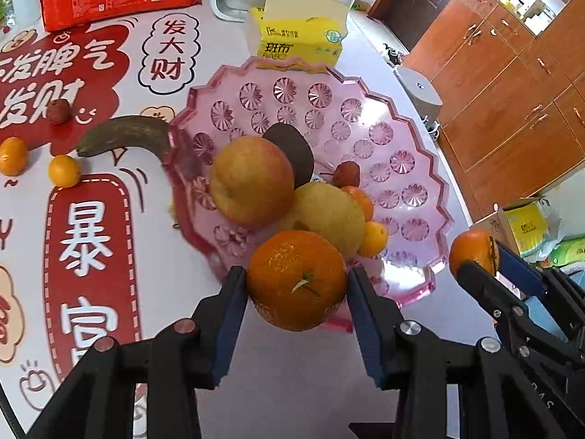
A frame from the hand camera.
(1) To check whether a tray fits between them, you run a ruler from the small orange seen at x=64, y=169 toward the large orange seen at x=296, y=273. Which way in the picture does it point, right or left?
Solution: right
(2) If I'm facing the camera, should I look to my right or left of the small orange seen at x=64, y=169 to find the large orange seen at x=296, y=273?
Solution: left
